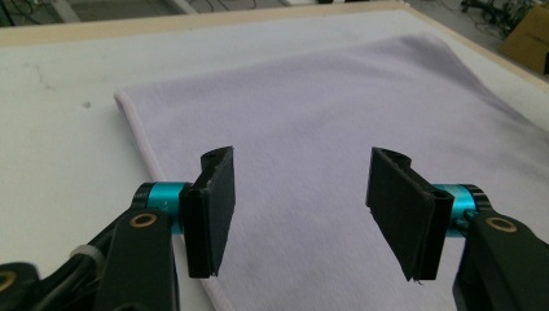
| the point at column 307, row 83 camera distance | 28 cm. |
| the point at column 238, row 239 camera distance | 16 cm. |
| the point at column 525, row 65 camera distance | 214 cm. |
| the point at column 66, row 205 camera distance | 15 cm. |
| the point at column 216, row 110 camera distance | 23 cm. |
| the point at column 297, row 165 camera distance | 21 cm. |
